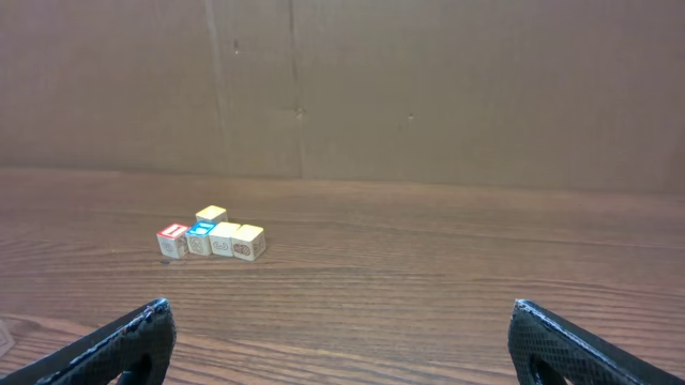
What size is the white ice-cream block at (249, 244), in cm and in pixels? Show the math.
Real size ~ 4.4 cm
Edge pixels: (249, 225), (249, 260)
Size in pixels = 260 - 225 = 35 px
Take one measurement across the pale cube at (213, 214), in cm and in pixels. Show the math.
Real size ~ 4.0 cm
Edge pixels: (196, 214), (226, 214)
Size in pixels = 226 - 196 = 30 px
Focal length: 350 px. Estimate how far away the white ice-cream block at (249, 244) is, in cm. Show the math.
Depth = focal length * real size / size in pixels = 350 * 4.4 / 35 = 44.0 cm
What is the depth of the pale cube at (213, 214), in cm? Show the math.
Depth = focal length * real size / size in pixels = 350 * 4.0 / 30 = 46.7 cm
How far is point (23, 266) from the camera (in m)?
0.425
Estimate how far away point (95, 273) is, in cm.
41.1
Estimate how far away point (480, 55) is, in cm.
52.0
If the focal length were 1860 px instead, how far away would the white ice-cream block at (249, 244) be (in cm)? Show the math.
Depth = focal length * real size / size in pixels = 1860 * 4.4 / 35 = 233.8 cm
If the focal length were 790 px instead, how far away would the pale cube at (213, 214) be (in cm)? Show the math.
Depth = focal length * real size / size in pixels = 790 * 4.0 / 30 = 105.3 cm
